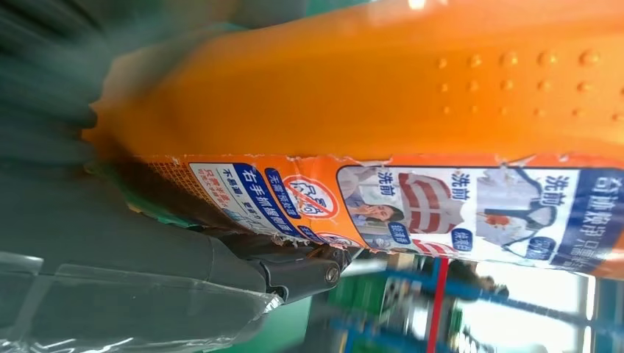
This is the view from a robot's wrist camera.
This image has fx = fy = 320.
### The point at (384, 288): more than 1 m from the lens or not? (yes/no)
Yes.

